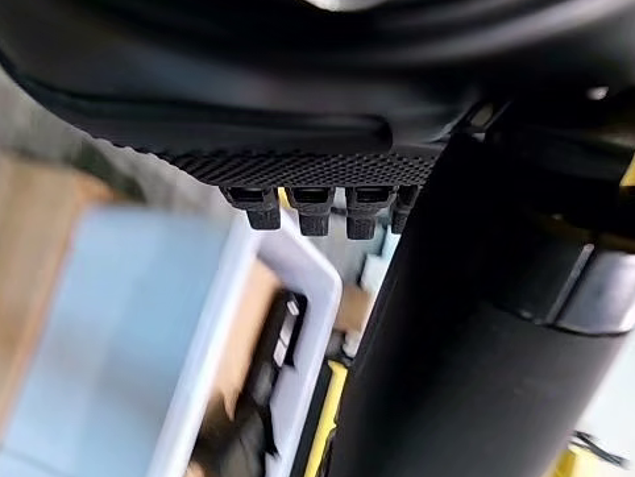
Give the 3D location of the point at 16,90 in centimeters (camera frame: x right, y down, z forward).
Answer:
(-48.3, -23.7, 69.7)

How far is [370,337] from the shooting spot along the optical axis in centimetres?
6.5

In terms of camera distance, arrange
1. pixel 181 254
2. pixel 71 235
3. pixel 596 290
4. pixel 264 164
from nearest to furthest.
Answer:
pixel 596 290 → pixel 264 164 → pixel 181 254 → pixel 71 235

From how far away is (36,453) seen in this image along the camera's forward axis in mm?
514

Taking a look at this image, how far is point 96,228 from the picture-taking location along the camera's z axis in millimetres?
583

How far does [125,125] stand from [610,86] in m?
0.066

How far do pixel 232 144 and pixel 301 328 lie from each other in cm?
77.7

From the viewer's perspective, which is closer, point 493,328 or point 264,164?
point 493,328

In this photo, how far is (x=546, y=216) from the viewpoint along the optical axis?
0.152 feet

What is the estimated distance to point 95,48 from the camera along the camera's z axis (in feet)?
0.175

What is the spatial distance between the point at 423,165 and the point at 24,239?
70.1cm

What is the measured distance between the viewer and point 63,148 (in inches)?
30.94

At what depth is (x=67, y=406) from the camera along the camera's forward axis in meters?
0.515

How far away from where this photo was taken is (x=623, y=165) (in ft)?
0.162

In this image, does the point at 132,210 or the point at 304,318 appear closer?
the point at 132,210

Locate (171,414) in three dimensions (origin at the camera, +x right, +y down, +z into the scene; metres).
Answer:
(-0.160, 0.195, 0.442)

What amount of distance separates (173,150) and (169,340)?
0.454m

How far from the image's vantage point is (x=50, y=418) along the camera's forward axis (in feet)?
1.709

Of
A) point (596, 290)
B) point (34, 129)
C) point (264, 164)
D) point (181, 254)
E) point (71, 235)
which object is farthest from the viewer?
point (34, 129)

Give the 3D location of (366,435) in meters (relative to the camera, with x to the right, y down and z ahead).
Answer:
(0.008, 0.032, 0.062)

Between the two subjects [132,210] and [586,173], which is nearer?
[586,173]

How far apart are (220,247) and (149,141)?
433mm
